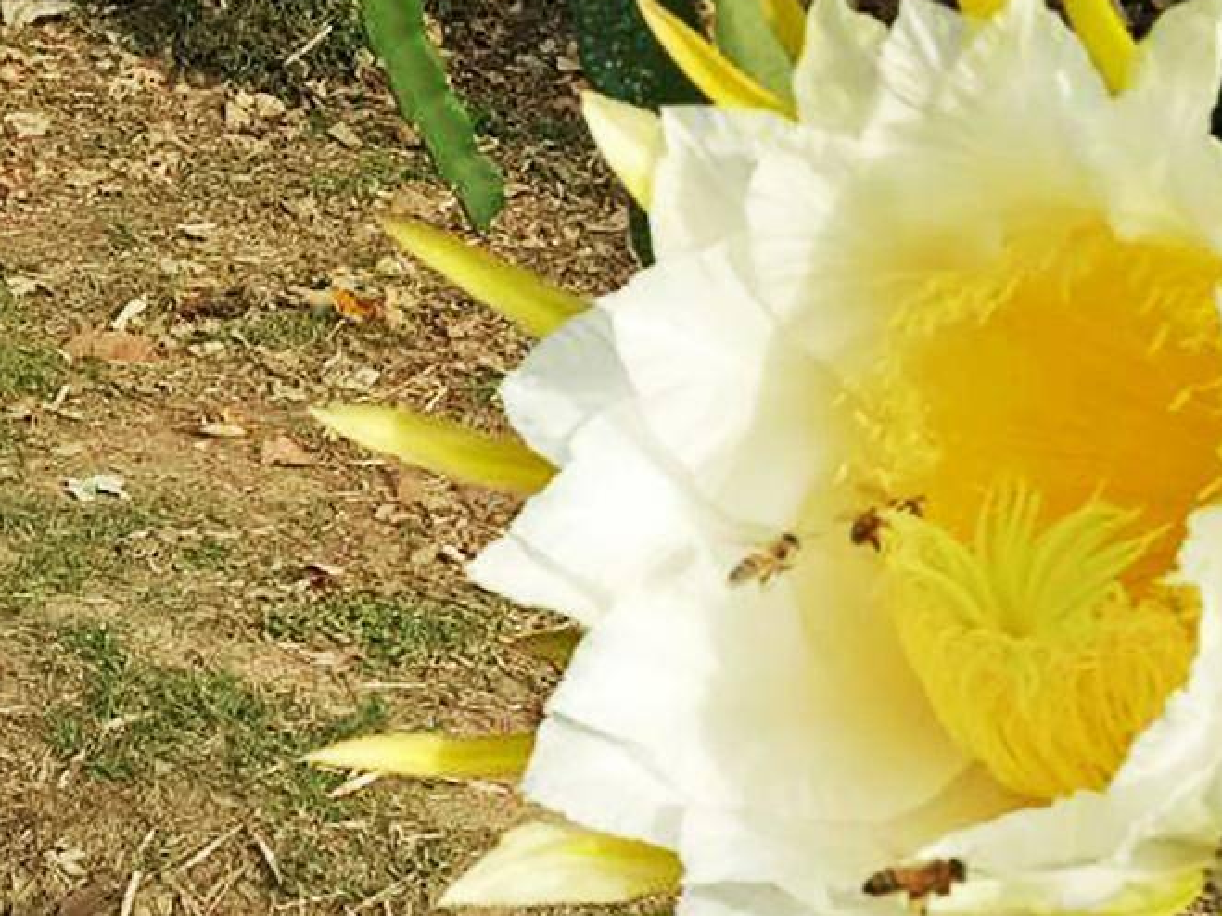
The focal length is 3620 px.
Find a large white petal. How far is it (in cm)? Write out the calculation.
Pixel: (751, 724)
Edge pixels: (542, 716), (963, 750)
Apparent size = √((963 − 542)² + (750 − 716)²) = 422 px
Real size ≈ 6.5 cm
Depth = focal length × real size / apparent size = 3620 × 6.5 / 422 = 55.8 cm
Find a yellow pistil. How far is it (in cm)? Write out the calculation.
Pixel: (1052, 492)
Edge pixels: (1018, 792), (1085, 219)
Apparent size = √((1085 − 1018)² + (792 − 219)²) = 577 px
Real size ≈ 9.1 cm
Depth = focal length × real size / apparent size = 3620 × 9.1 / 577 = 57.1 cm
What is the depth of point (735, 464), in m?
0.57
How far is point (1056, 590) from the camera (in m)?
0.56
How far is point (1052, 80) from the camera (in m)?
0.53
